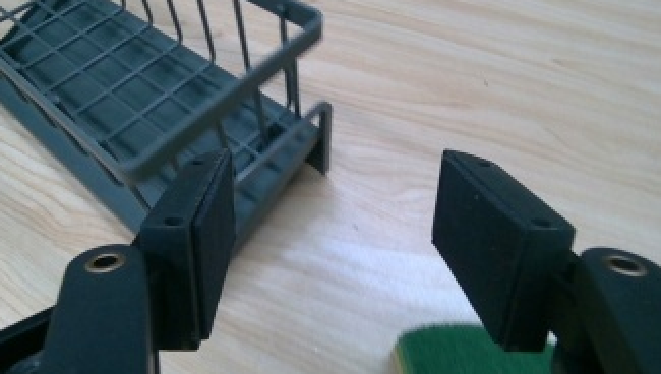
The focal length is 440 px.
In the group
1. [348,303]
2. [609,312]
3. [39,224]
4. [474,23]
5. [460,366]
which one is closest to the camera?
[609,312]

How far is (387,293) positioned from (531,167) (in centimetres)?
11.0

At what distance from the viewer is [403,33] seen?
1.022 ft

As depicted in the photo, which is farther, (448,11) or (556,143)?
(448,11)

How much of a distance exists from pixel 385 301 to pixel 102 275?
0.527 feet

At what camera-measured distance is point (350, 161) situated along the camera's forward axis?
25.1 centimetres

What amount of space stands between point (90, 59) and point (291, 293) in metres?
0.19

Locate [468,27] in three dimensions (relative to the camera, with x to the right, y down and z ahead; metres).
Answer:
(0.097, -0.113, 0.314)

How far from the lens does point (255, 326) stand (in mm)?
200

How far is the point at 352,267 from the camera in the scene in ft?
0.71

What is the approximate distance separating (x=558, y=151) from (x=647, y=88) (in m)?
0.08

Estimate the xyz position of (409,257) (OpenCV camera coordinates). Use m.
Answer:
(0.038, 0.034, 0.220)

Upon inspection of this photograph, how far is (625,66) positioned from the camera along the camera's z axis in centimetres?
29.2

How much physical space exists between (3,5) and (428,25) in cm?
33.9

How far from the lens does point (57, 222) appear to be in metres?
0.23

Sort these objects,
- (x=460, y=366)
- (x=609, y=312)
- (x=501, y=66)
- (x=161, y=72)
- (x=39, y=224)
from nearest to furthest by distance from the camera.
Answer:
(x=609, y=312) → (x=460, y=366) → (x=39, y=224) → (x=161, y=72) → (x=501, y=66)

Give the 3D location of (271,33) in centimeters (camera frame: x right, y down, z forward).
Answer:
(-4.3, -11.1, 31.3)

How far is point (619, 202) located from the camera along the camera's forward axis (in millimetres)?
237

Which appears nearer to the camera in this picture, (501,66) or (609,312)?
(609,312)

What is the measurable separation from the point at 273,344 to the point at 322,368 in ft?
0.08

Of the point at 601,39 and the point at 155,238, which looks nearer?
the point at 155,238

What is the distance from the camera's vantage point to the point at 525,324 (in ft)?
0.26

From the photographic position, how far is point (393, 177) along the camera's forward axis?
9.62 inches
